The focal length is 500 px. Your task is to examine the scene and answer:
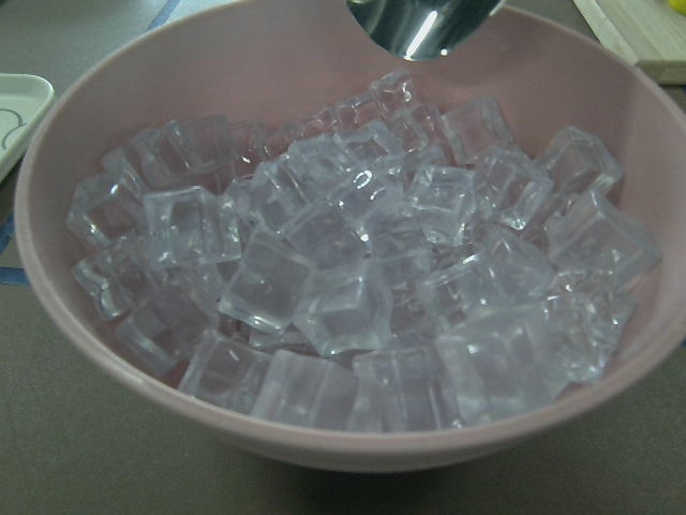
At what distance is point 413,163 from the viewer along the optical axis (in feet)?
0.674

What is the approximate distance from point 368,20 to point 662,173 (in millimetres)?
121

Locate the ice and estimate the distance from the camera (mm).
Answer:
(364,279), 164 mm

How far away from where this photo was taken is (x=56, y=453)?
0.612ft

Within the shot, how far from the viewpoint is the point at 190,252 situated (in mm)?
160

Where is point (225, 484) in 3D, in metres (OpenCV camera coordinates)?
(-0.042, 0.081, 0.179)

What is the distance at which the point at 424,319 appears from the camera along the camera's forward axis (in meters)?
0.159

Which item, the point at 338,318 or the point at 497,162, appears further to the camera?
the point at 497,162

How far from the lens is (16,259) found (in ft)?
0.811

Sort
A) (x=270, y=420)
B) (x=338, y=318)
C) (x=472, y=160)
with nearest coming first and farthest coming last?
(x=270, y=420) < (x=338, y=318) < (x=472, y=160)

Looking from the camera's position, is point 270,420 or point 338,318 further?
point 338,318

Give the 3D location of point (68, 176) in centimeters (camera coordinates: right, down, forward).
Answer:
(-8.9, -2.7, 16.0)

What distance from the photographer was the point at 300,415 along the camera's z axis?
12.1 centimetres

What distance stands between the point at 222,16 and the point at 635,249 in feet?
0.579

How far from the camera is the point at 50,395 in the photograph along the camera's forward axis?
0.662 feet

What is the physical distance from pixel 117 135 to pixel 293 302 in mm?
92

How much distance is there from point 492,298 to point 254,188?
0.297 feet

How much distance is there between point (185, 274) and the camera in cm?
15.8
